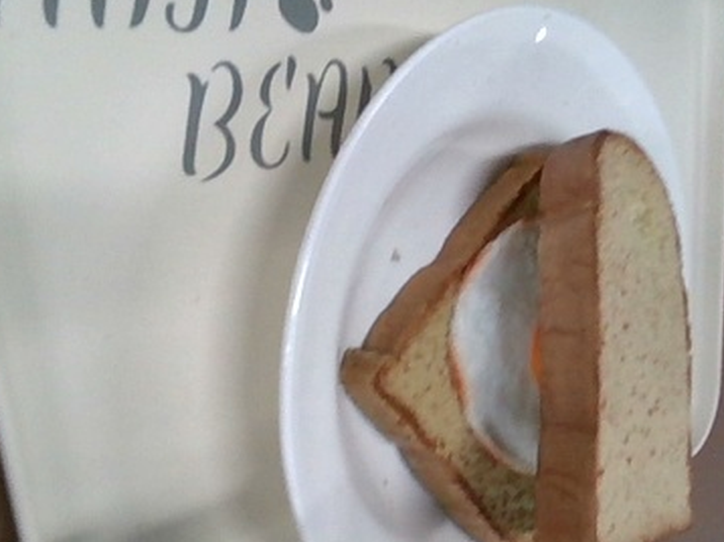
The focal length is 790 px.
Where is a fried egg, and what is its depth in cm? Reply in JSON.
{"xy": [494, 342], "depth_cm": 26.7}
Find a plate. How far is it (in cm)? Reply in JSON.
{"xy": [383, 514], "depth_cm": 26.6}
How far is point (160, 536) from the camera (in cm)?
22.0
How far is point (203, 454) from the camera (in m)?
0.227
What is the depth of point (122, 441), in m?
0.209
